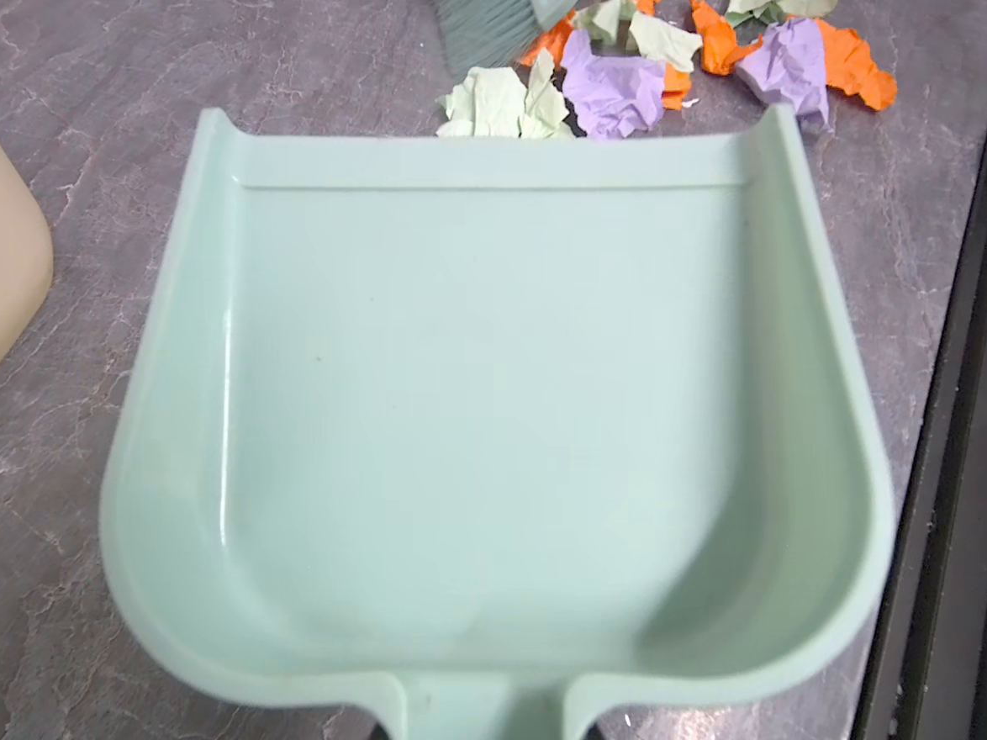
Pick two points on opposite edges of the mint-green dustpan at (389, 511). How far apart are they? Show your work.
True size ~ 13.5 cm
Edge pixels: (100, 511), (894, 512)
Size in pixels = sqrt((894 - 100)**2 + (512 - 511)**2) = 794 px
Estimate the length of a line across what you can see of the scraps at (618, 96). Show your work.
True size ~ 6.7 cm
Edge pixels: (565, 73), (663, 115)
Size in pixels = sqrt((663 - 565)**2 + (115 - 73)**2) = 107 px
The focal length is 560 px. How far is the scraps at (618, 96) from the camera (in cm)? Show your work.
Depth = focal length * true size / size in pixels = 560 * 6.7 / 107 = 35.1 cm
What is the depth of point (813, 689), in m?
0.23
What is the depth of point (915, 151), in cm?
38.0
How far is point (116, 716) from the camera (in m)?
0.20
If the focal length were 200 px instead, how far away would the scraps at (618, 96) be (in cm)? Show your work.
Depth = focal length * true size / size in pixels = 200 * 6.7 / 107 = 12.5 cm
